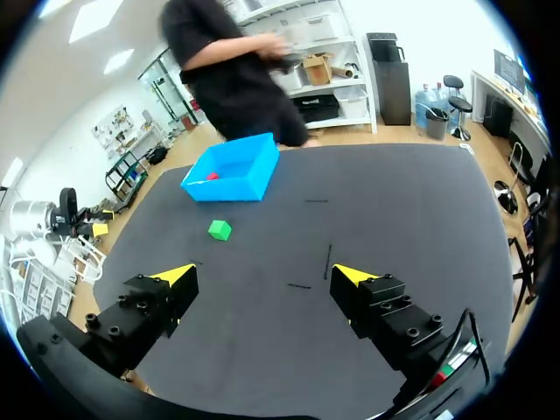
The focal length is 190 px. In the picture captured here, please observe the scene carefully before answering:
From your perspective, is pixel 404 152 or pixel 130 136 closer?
pixel 404 152

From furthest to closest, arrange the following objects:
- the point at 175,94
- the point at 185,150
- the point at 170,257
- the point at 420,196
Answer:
the point at 175,94
the point at 185,150
the point at 170,257
the point at 420,196

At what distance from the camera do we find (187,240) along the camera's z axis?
1.355 feet

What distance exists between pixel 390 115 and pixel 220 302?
80.63 inches

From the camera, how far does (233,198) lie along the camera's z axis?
425mm

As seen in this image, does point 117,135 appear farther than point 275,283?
Yes

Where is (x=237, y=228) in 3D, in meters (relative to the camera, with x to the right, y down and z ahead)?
(-0.068, 0.051, 0.377)

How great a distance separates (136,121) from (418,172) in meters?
5.571

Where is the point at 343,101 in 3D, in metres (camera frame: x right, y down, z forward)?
(0.677, -0.960, 1.435)

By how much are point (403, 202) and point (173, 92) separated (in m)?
5.033

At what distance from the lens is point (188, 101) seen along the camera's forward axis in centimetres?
365.2

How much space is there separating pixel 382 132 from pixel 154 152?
13.562 feet

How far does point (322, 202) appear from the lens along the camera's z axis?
13.35 inches

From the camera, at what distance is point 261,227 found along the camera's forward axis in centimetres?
35.4

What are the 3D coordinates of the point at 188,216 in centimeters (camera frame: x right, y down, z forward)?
(-22.5, 3.4, 47.4)

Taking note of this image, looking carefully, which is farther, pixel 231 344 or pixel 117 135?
pixel 117 135

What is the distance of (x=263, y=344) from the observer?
0.686 feet

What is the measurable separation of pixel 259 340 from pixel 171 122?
5110mm

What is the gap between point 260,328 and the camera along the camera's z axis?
0.228 metres

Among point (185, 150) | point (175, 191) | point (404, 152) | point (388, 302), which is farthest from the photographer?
point (185, 150)

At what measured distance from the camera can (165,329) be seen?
54 millimetres

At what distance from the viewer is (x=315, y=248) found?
28.5 cm

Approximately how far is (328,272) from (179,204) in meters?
0.477
